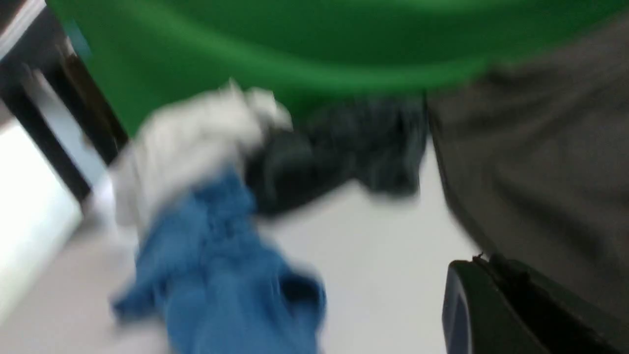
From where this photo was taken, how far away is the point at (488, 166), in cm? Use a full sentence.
The estimated depth of the point at (488, 166) from the camera is 46.2cm.
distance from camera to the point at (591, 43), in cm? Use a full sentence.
The point at (591, 43) has a depth from the camera of 54.8cm.
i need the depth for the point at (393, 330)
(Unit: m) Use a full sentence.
The point at (393, 330) lies at roughly 0.345m from the camera.
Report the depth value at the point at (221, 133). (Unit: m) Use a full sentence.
The camera sees the point at (221, 133) at a depth of 0.532m.
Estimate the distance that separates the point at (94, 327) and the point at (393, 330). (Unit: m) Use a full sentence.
In the real scene, the point at (94, 327) and the point at (393, 330) are separated by 0.358m, point to point.
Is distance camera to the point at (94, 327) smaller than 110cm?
Yes
